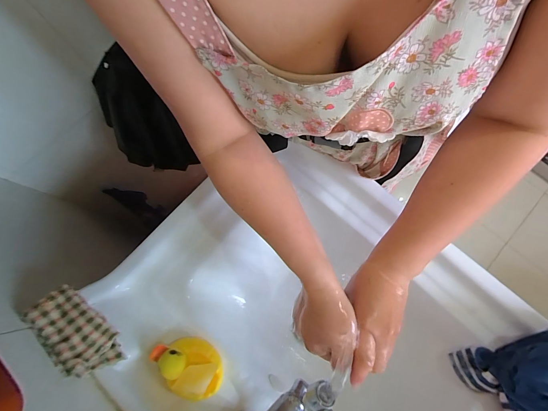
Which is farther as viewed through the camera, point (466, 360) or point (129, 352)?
point (466, 360)

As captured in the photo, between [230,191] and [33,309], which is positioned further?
[33,309]

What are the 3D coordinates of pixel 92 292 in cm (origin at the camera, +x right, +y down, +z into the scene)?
(-26.4, 12.7, 39.8)

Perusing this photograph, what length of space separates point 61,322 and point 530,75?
0.564m

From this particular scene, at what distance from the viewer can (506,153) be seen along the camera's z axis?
25.6 cm

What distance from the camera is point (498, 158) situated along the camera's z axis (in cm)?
26.0

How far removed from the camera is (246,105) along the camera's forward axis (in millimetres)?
259

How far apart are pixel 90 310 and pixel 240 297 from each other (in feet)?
0.807

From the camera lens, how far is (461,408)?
40.4 cm

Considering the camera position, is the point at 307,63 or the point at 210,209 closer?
the point at 307,63

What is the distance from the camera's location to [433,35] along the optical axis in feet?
0.594

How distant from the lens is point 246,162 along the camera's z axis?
304 mm

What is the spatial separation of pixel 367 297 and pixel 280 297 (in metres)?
0.291

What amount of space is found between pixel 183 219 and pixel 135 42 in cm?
29.3

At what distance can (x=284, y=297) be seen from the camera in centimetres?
57.4

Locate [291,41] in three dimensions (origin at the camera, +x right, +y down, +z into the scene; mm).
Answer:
(12, -118, 197)

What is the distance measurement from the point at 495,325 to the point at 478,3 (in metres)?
0.450

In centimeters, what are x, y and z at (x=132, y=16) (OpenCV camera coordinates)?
(-9.6, -12.9, 18.6)

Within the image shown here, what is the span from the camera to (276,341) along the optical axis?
0.543m

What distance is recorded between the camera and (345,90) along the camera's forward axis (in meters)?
0.188

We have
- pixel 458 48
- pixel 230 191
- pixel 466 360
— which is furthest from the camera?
pixel 466 360

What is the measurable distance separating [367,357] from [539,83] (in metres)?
0.289

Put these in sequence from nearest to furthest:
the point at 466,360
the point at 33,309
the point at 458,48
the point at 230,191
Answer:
the point at 458,48, the point at 230,191, the point at 33,309, the point at 466,360
